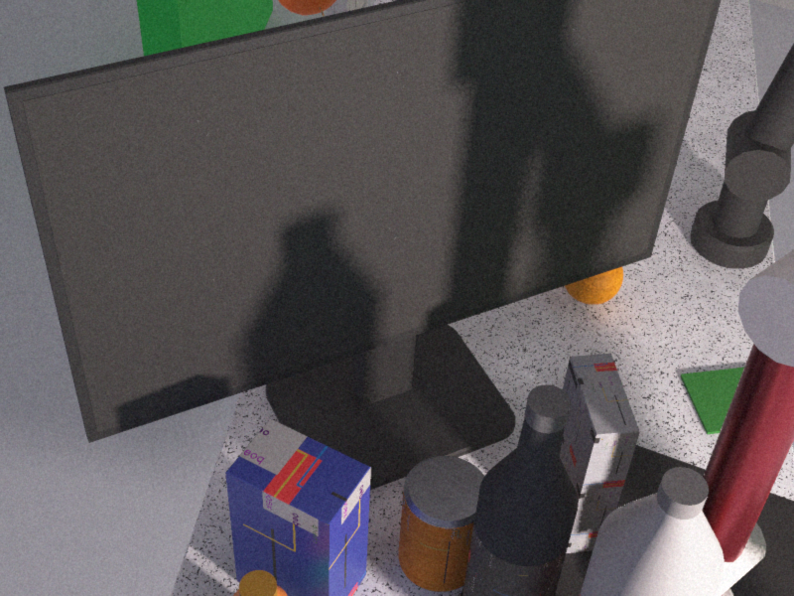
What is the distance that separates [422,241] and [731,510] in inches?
13.68

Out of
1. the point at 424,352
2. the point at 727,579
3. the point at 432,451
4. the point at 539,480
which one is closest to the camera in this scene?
the point at 539,480

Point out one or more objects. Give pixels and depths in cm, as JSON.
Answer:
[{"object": "box", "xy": [595, 442], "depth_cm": 94.8}, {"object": "bottle", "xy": [525, 509], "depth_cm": 84.8}]

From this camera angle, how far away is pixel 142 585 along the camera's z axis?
1.974 metres

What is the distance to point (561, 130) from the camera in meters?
1.008

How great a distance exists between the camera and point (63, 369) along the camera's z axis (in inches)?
90.85

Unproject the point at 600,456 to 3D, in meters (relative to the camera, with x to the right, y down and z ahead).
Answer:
(0.170, 0.132, 0.963)

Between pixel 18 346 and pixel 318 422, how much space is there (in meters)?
1.381

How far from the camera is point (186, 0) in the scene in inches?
96.66

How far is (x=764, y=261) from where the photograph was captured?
53.57 inches

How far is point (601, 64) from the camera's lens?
97.5 centimetres

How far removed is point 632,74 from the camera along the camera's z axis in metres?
1.002

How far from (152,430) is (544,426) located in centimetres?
153.0

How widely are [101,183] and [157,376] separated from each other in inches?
8.65

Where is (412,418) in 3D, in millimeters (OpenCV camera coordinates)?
(15, 121, 1159)

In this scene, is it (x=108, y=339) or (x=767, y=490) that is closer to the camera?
(x=767, y=490)

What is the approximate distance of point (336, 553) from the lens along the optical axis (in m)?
0.933

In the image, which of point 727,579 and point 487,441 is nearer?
point 727,579
